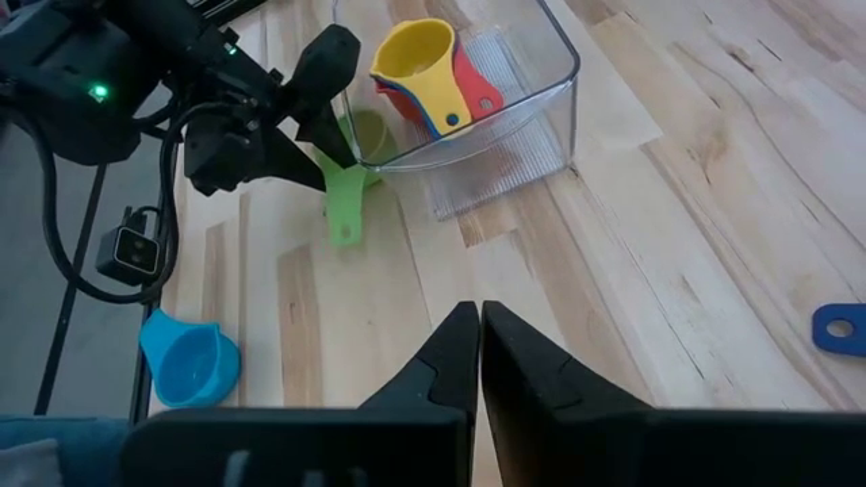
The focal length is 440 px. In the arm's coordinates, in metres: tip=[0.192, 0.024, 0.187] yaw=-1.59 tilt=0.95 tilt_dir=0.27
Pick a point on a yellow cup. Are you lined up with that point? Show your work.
Yellow cup: at (412, 61)
Going straight down, the gripper lands at: (572, 430)
Error right in the picture ≈ -0.083 m
Error up in the picture ≈ 0.291 m
Picture right, in the arm's axes = (cos(yaw), sin(yaw)) = (cos(-1.59), sin(-1.59)) = (-0.019, -1.000)
Picture up, in the arm's axes = (-sin(yaw), cos(yaw)) = (1.000, -0.019)
Move = error right × picture right + error up × picture up = -0.083 × (-0.019, -1.000) + 0.291 × (1.000, -0.019) = (0.293, 0.077) m
Goal = tip + move = (0.192, 0.024) + (0.293, 0.077) = (0.485, 0.101) m
Distance to move = √(0.293² + 0.077²) = 0.303 m
Lined up (within 0.02 m)? 0.303 ≥ 0.02, so no
